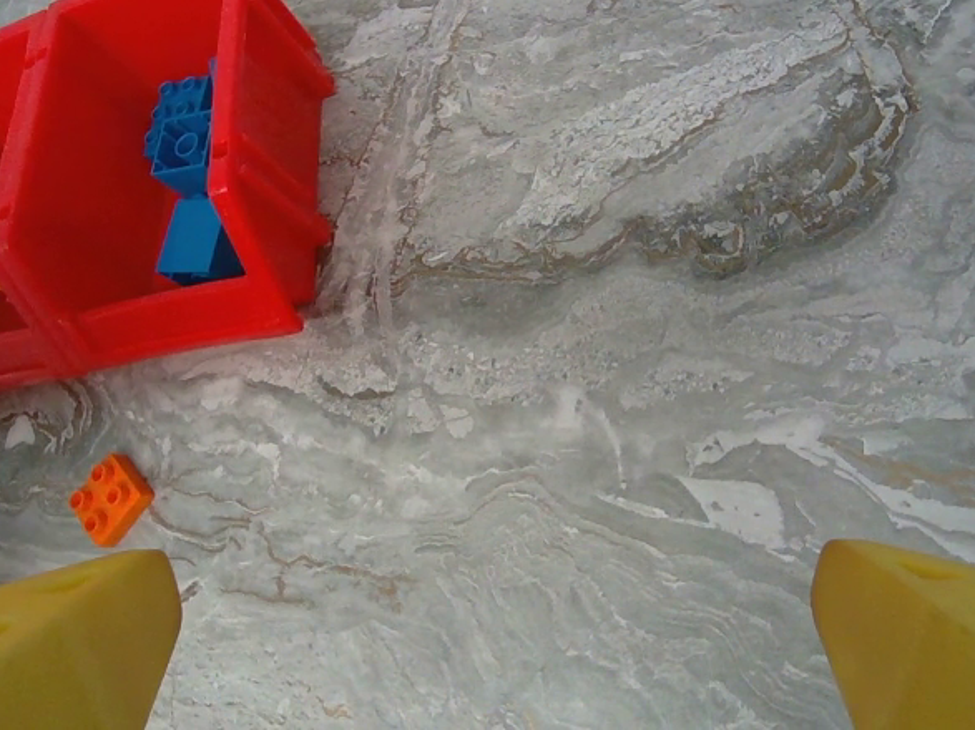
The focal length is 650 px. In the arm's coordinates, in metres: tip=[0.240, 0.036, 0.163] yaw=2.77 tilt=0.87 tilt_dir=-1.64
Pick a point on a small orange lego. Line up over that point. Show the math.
Small orange lego: pixel (115, 493)
Spot straight below the gripper: (641, 580)
Gap right in the image ≈ -0.235 m
Gap up in the image ≈ 0.041 m
Image right, in the arm's axes = (cos(yaw), sin(yaw)) = (cos(2.77), sin(2.77)) = (-0.932, 0.363)
Image up, in the arm's axes = (-sin(yaw), cos(yaw)) = (-0.363, -0.932)
Move = gap right × image right + gap up × image up = -0.235 × (-0.932, 0.363) + 0.041 × (-0.363, -0.932) = (0.204, -0.124) m
Goal = tip + move = (0.240, 0.036) + (0.204, -0.124) = (0.444, -0.088) m
Distance to move = √(0.204² + (-0.124)²) = 0.239 m
Lined up to begin with (within 0.02 m)? 0.239 ≥ 0.02, so no
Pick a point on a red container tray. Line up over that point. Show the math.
Red container tray: pixel (57, 98)
Spot straight below the gripper: (641, 580)
Gap right in the image ≈ -0.239 m
Gap up in the image ≈ 0.216 m
Image right, in the arm's axes = (cos(yaw), sin(yaw)) = (cos(2.77), sin(2.77)) = (-0.932, 0.363)
Image up, in the arm's axes = (-sin(yaw), cos(yaw)) = (-0.363, -0.932)
Move = gap right × image right + gap up × image up = -0.239 × (-0.932, 0.363) + 0.216 × (-0.363, -0.932) = (0.144, -0.288) m
Goal = tip + move = (0.240, 0.036) + (0.144, -0.288) = (0.384, -0.252) m
Distance to move = √(0.144² + (-0.288)²) = 0.322 m
Lined up to begin with (within 0.02 m)? 0.322 ≥ 0.02, so no
